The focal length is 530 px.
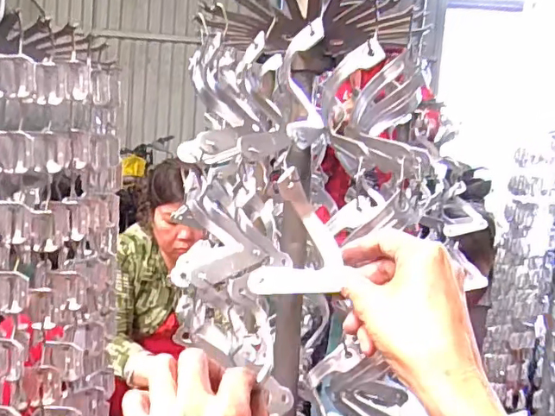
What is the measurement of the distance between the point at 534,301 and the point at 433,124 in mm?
369

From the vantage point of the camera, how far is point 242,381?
329 mm

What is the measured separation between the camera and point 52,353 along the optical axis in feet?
1.35

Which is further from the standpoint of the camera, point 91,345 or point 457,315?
point 91,345

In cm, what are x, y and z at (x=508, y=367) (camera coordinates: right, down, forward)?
(43.0, 29.6, 100.4)

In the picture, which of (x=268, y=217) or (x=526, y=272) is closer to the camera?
(x=268, y=217)

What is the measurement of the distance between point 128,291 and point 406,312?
1.16 meters

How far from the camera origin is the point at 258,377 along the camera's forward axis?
0.37m

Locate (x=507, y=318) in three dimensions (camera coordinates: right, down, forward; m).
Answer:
(0.434, 0.210, 1.021)

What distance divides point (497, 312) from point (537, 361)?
0.366 feet

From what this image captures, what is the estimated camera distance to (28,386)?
1.267 ft

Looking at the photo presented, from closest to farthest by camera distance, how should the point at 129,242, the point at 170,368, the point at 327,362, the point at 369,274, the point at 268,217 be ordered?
the point at 170,368 < the point at 369,274 < the point at 327,362 < the point at 268,217 < the point at 129,242

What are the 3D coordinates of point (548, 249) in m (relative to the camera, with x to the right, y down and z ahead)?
(0.486, 0.075, 0.971)

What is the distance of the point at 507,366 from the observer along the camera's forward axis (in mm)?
1005

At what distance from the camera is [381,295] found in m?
0.32

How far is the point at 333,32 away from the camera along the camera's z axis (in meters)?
0.49

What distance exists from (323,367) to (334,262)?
0.09 metres

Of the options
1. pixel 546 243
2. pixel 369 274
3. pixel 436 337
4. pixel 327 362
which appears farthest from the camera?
pixel 546 243

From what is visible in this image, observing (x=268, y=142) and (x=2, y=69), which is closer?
(x=2, y=69)

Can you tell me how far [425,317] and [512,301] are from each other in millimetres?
814

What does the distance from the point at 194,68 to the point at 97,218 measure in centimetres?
15.6

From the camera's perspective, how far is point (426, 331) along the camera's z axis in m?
0.29

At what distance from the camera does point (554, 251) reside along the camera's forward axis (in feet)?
3.16
